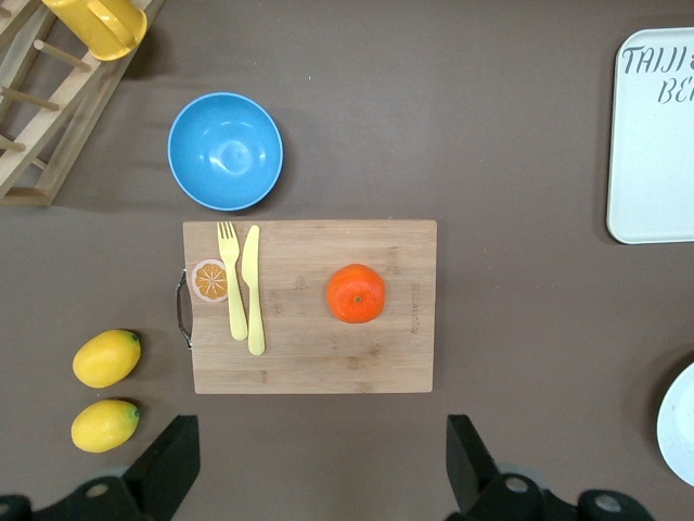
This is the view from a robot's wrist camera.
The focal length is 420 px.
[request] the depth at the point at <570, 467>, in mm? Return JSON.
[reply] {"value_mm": 610}
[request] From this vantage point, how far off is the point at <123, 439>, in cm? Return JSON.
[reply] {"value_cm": 56}
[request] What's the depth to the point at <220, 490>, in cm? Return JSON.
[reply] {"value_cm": 61}
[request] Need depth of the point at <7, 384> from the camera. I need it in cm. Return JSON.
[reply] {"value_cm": 58}
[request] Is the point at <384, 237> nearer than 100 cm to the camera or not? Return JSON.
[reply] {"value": true}
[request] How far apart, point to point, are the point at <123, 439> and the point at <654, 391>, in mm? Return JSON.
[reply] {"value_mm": 739}
